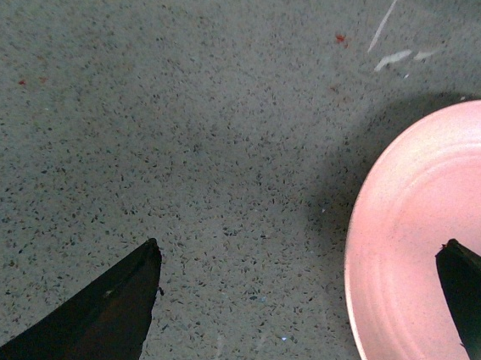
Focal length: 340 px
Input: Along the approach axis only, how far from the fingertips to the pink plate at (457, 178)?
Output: 12.4 cm
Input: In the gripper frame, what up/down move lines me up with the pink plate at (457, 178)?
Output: down: 4.5 cm
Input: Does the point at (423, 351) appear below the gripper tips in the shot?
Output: yes
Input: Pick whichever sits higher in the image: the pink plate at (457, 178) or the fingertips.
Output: the pink plate at (457, 178)
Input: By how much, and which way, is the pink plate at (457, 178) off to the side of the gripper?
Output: right: 12.2 cm
